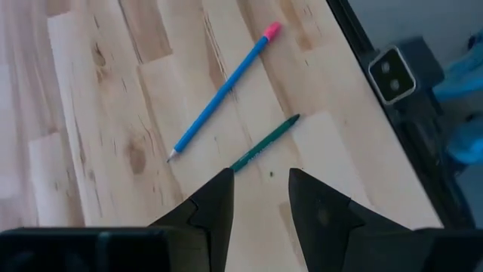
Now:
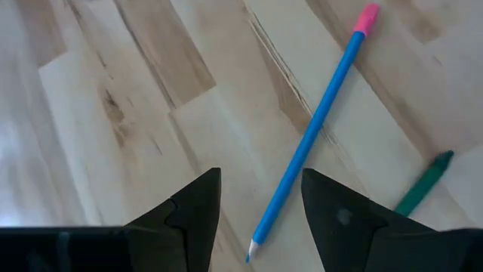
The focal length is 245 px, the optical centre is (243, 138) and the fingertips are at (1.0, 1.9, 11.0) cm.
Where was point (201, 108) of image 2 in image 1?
[159, 66]
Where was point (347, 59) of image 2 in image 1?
[254, 51]
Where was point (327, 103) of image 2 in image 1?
[235, 75]
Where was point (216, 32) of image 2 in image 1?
[180, 20]
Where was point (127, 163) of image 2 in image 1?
[102, 94]
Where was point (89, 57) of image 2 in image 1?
[87, 17]
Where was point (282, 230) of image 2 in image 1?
[194, 146]
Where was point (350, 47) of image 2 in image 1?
[258, 45]
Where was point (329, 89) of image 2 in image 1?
[239, 67]
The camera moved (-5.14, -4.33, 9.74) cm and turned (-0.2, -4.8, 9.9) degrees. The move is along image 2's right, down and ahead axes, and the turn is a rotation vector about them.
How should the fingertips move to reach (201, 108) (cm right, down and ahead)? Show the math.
Same point in image 1: (159, 66)
Lens distortion: small
With the camera's turn undone = (159, 66) rotated by (0.2, 4.8, -9.9) degrees = (170, 80)
Shift in x = 170 − 201 = -31 px
Pixels from centre = 170 − 243 = -73 px
Depth = (focal length × move right − pixels from centre × move ahead) / shift = (245 × (-5.14) − (-73) × 9.74) / (-31) = (-1259.3 − (-711.02)) / (-31) = -548.28 / (-31) = 17.7 cm
Right of the camera = (x − centre x) × depth / focal length = (201 − 243) × 17.7 / 245 = -3.0 cm
Down from the camera = (y − centre y) × depth / focal length = (108 − 138) × 17.7 / 245 = -2.2 cm
Offset = (right, down, depth) − fingertips = (-3.0, -2.2, 17.7) − (1.0, 1.9, 11.0) = (-4.0, -4.1, 6.7) cm
Between the fingers? no
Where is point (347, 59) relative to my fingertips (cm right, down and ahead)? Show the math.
Same point in image 1: (254, 51)
Lens distortion: small
With the camera's turn undone = (254, 51) rotated by (0.2, 4.8, -9.9) degrees = (259, 47)
Shift in x = 259 − 347 = -88 px
Pixels from centre = 259 − 243 = 16 px
Depth = (focal length × move right − pixels from centre × move ahead) / shift = (245 × (-5.14) − 16 × 9.74) / (-88) = (-1259.3 − 155.84) / (-88) = -1415.14 / (-88) = 16.1 cm
Right of the camera = (x − centre x) × depth / focal length = (347 − 243) × 16.1 / 245 = 6.8 cm
Down from the camera = (y − centre y) × depth / focal length = (59 − 138) × 16.1 / 245 = -5.2 cm
Offset = (right, down, depth) − fingertips = (6.8, -5.2, 16.1) − (1.0, 1.9, 11.0) = (5.8, -7.1, 5.1) cm
Between the fingers? no
